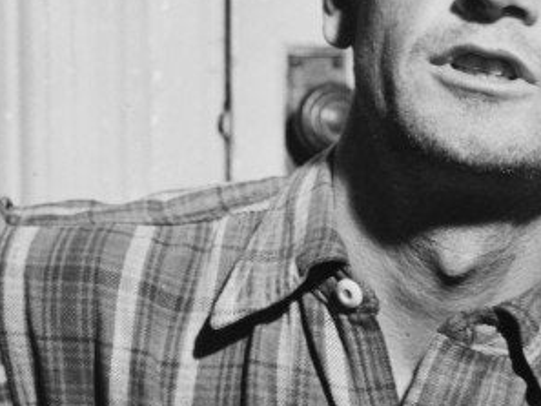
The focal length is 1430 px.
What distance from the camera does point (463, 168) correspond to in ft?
2.88

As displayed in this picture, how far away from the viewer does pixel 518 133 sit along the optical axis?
87cm

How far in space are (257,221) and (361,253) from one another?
8 centimetres

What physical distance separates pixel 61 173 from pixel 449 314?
1.07ft

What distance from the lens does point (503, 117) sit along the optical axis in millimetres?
864

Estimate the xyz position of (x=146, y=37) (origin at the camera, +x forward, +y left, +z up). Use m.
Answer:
(1.10, 0.09, 0.13)

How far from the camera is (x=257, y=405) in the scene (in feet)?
3.03

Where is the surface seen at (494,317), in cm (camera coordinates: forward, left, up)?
(94, -15, -8)

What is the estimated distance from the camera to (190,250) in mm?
974

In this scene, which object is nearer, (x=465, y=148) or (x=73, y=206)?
(x=465, y=148)

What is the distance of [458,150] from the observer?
0.86 m

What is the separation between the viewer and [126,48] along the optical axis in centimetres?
110

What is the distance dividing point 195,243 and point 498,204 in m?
0.21

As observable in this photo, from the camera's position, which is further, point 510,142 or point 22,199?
point 22,199

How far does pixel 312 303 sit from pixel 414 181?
0.34ft

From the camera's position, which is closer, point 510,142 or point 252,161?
point 510,142

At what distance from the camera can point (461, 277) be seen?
0.95m

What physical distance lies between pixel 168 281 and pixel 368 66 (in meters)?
0.20

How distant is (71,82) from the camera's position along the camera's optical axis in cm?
109

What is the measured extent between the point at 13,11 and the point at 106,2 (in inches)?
2.7

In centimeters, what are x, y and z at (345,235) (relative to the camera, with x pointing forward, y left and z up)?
(97, -5, -2)
